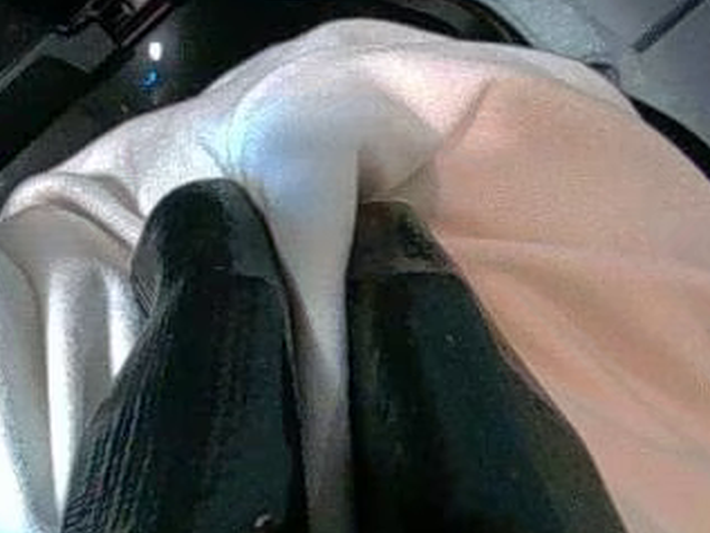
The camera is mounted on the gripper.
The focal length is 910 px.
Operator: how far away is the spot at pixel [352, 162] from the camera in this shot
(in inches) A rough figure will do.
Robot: I'd estimate 4 inches.
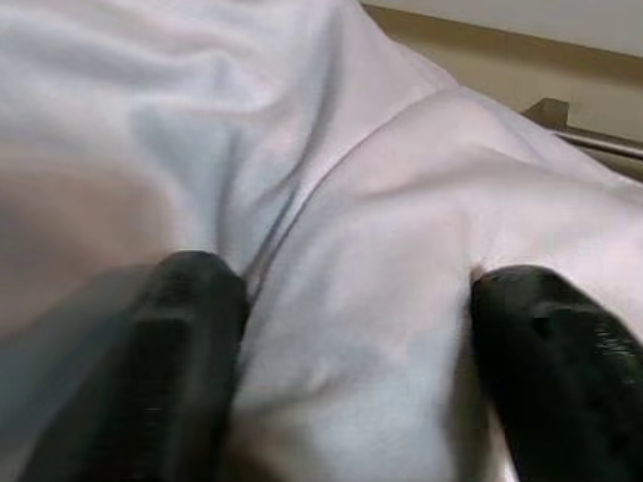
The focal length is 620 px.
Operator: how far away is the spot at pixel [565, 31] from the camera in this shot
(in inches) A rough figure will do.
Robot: I'd estimate 13 inches.
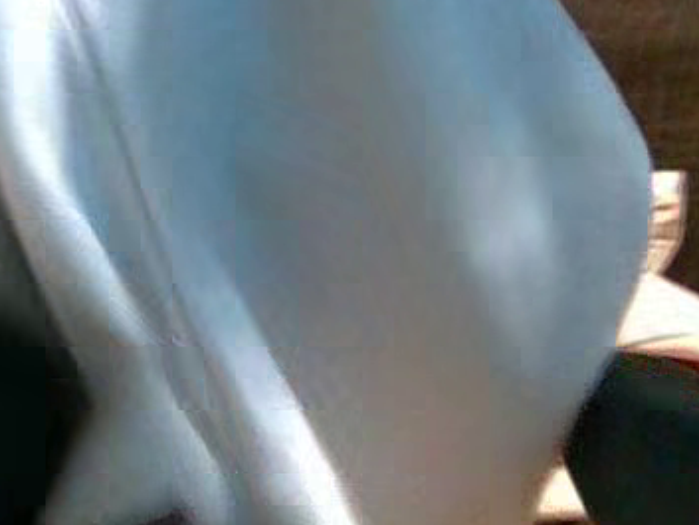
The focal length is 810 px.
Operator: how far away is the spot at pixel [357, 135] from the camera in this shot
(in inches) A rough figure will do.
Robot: I'd estimate 3 inches.
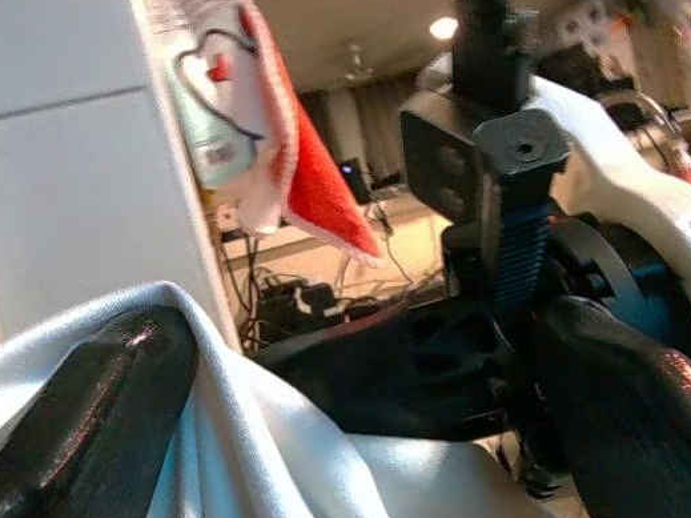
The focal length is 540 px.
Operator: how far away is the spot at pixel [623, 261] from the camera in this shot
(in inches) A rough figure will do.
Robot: I'd estimate 4 inches.
